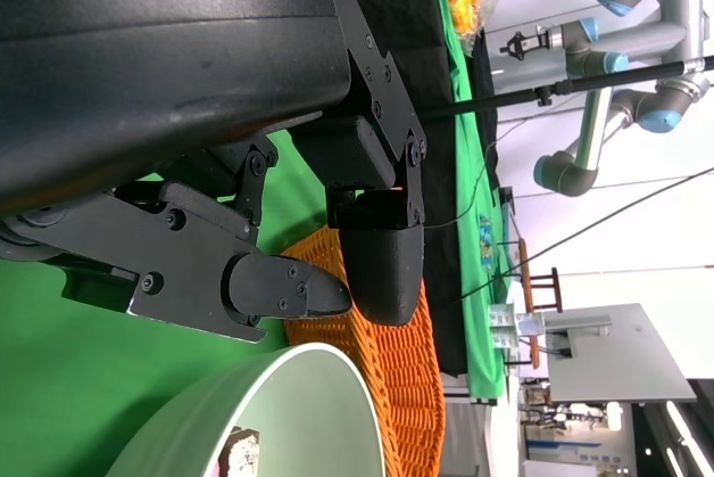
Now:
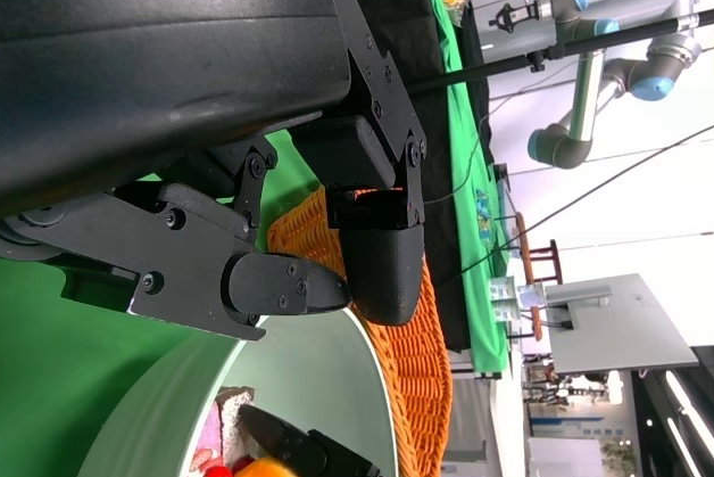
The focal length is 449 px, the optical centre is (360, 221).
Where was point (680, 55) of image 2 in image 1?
[688, 89]
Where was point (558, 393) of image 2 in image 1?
[556, 417]
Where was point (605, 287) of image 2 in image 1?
[605, 316]
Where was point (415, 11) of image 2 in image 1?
[427, 41]
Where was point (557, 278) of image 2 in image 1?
[557, 306]
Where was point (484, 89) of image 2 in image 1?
[493, 115]
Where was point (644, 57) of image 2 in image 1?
[652, 89]
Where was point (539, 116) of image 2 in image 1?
[546, 145]
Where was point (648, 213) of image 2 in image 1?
[652, 243]
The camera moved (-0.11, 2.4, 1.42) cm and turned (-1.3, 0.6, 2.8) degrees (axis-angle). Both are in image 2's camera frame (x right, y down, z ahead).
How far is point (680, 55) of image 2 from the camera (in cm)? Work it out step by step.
Same point in image 1: (688, 89)
Lens distortion: small
Without the rotation = (688, 89) rotated by (1.3, -0.6, -2.8) degrees = (676, 63)
Parallax in y = 63 - 55 = 8 px, too small to triangulate
Depth ~ 139.9 cm
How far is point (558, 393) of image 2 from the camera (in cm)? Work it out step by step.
Same point in image 1: (556, 417)
Lens distortion: small
Without the rotation = (556, 417) rotated by (1.3, -0.6, -2.8) degrees = (558, 395)
Parallax in y = 395 - 393 = 2 px, too small to triangulate
Depth ~ 443.8 cm
